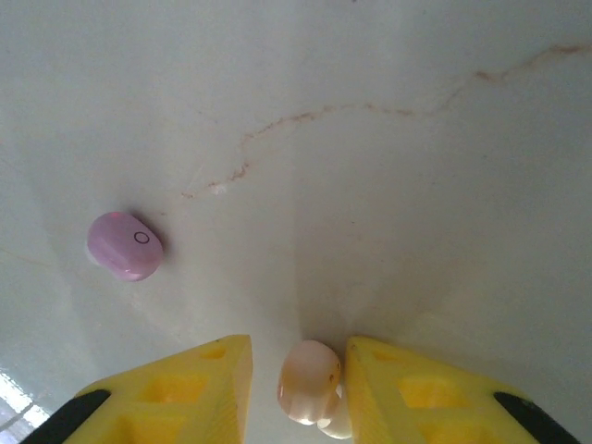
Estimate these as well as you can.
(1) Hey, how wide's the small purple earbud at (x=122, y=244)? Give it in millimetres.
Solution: 21 millimetres
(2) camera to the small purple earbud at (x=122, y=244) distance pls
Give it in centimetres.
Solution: 9.5 centimetres
